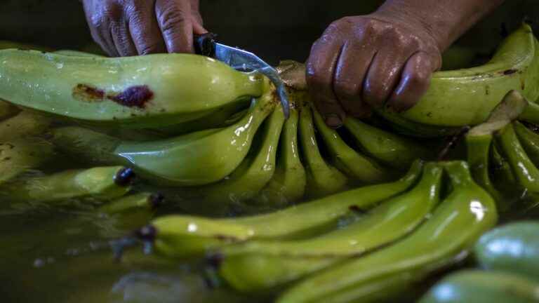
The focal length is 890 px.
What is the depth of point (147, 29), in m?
0.780
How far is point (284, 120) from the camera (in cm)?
70.3
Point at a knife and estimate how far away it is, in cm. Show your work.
Position in the image: (241, 63)
Opposite edges: (195, 35), (288, 97)
Apparent span = √((288 - 195)² + (97 - 35)²) = 112 px
Physical span ≈ 9.0 cm
Distance = focal length · physical span / apparent span = 890 · 9.0 / 112 = 71.5 cm
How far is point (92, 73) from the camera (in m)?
0.664
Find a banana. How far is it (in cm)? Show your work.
Position in the image: (270, 223)
Opposite edges: (156, 244), (417, 177)
Apparent span = √((417 - 156)² + (244 - 177)²) = 269 px
Physical span ≈ 17.5 cm
Distance = focal length · physical span / apparent span = 890 · 17.5 / 269 = 57.9 cm
